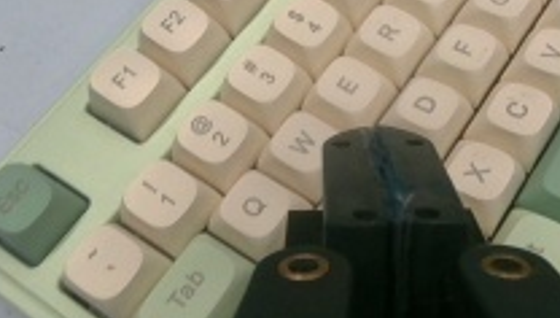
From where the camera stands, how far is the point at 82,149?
0.495 ft

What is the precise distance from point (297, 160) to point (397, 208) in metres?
0.050

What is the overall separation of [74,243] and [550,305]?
10.7 cm

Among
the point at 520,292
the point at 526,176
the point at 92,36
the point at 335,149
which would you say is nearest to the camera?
the point at 520,292

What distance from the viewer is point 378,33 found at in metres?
0.148

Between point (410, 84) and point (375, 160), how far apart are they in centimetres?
4.5

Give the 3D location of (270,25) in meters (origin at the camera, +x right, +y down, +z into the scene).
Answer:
(-0.002, -0.035, 0.159)

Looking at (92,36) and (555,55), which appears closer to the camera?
(555,55)

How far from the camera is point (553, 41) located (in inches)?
5.46

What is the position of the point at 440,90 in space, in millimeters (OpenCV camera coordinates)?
(38, -16, 137)

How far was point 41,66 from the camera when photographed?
0.690 feet

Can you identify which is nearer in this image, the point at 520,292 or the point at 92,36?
the point at 520,292

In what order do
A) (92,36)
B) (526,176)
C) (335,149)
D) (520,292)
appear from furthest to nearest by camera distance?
(92,36), (526,176), (335,149), (520,292)

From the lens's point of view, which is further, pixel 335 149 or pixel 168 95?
pixel 168 95

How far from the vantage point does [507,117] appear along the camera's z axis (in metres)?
0.131

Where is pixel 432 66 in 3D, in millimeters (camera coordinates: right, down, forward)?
(37, -23, 142)

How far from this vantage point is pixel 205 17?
0.154 m

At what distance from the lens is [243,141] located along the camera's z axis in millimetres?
138

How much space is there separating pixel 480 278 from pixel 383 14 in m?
0.094

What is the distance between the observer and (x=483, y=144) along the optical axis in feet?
0.423

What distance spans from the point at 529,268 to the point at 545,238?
0.048 meters

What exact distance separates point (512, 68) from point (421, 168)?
59mm

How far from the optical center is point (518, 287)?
2.74 inches
